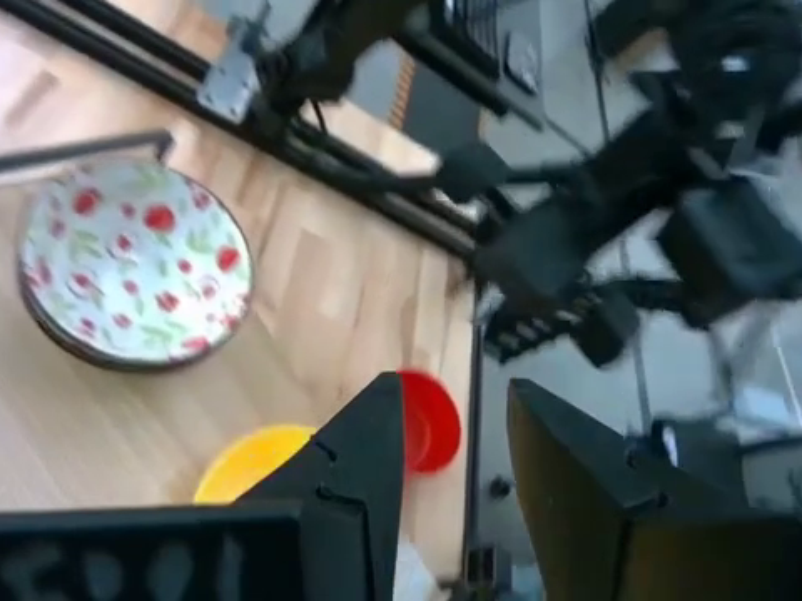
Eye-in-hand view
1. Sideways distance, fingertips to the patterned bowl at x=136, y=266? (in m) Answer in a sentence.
It comes to 0.184 metres left.
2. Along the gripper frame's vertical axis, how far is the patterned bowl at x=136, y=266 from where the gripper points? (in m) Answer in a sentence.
The gripper should go 0.036 metres down.
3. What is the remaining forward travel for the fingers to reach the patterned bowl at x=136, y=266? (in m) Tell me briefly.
0.227 metres forward.
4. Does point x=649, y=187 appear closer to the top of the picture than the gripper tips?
Yes.
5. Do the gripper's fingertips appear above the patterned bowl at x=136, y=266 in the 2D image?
No.
